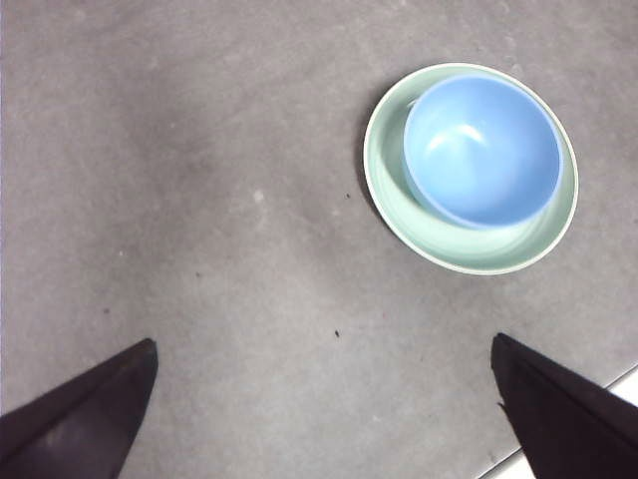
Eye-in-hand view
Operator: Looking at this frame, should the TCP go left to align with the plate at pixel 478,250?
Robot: no
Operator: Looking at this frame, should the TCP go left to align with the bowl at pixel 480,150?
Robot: no
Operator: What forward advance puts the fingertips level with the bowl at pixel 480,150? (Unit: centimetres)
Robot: 32.3 cm
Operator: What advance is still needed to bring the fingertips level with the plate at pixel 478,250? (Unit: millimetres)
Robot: 270 mm
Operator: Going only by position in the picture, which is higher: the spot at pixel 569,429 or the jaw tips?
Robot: the jaw tips
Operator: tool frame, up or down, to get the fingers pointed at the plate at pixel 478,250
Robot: down
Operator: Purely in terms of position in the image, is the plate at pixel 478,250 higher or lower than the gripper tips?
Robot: higher
